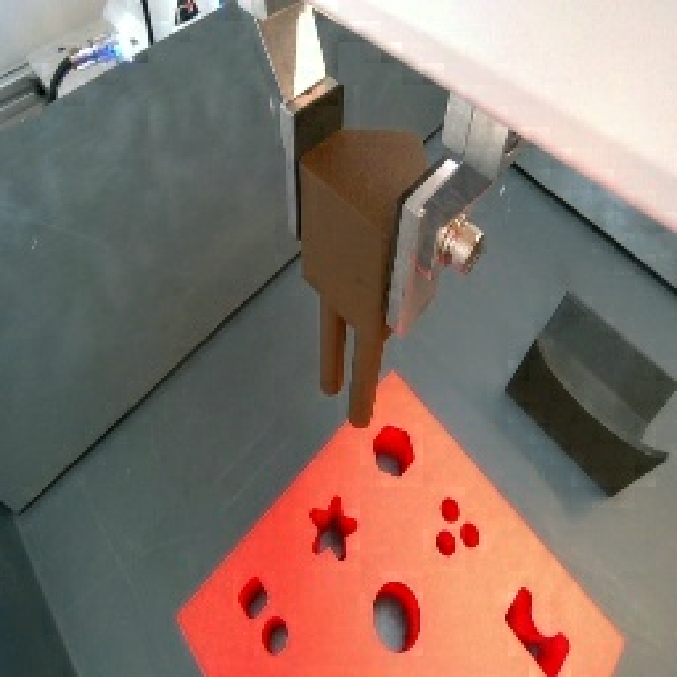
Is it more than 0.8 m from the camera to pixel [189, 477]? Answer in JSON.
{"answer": false}
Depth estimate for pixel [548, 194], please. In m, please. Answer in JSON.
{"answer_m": 0.554}
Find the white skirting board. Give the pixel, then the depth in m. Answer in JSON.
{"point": null, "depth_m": null}
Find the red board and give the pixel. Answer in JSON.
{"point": [400, 569]}
